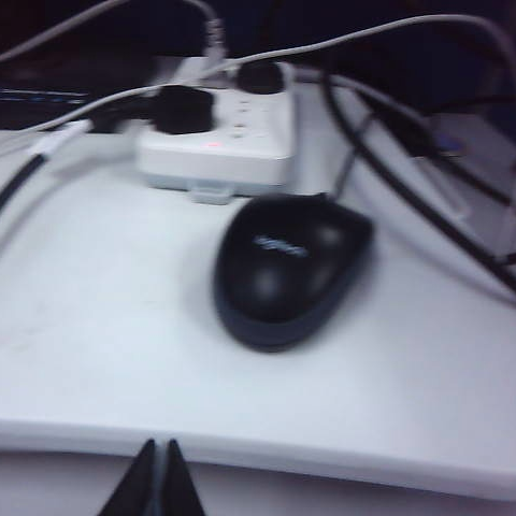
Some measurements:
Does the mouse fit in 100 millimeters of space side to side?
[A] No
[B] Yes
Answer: B
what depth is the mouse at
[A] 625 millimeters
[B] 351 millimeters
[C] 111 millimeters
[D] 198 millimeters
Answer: D
